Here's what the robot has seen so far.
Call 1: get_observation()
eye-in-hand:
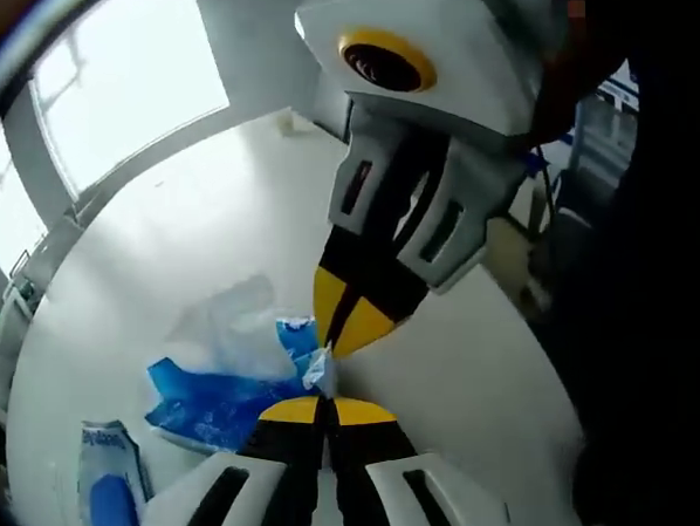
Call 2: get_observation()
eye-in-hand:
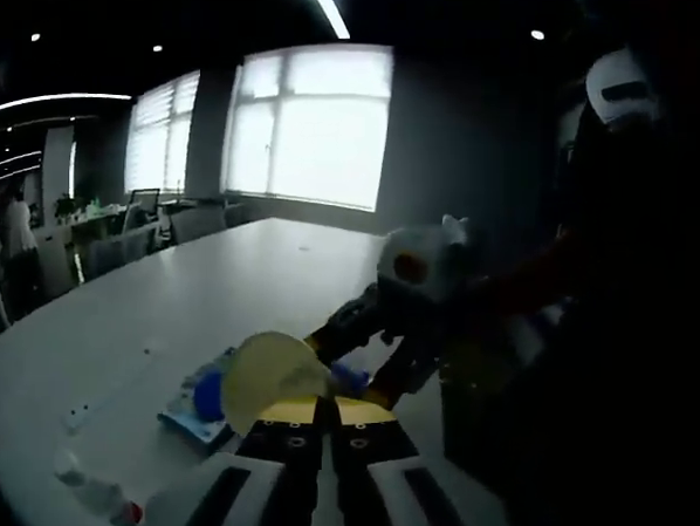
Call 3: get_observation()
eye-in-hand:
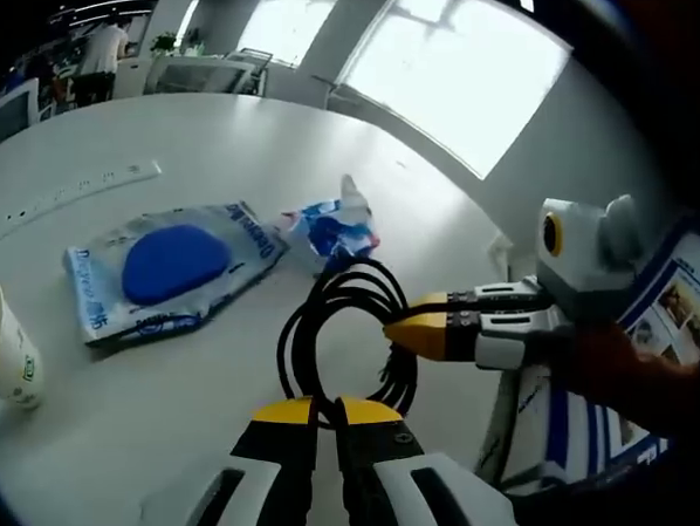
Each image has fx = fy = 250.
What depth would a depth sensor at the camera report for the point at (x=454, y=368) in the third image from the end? Estimated at 157 mm.
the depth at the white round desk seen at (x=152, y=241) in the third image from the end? Close to 377 mm.
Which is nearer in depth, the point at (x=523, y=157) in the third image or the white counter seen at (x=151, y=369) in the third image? The white counter seen at (x=151, y=369) in the third image is the nearer one.
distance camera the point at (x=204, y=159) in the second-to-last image It's roughly 2384 mm from the lens.
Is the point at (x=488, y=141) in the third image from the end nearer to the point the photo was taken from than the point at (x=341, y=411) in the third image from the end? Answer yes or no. yes
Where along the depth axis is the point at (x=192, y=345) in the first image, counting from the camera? About 197 mm.
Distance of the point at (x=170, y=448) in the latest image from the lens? It's about 100 mm away.
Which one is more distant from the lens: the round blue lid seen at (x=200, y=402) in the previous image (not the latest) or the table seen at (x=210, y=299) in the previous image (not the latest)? The farther one is the table.
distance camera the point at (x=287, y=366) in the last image It's 185 mm away.
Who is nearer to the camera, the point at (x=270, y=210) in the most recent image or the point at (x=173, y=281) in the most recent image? The point at (x=173, y=281) in the most recent image, I think.
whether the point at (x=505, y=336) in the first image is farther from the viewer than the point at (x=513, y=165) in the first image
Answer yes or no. yes
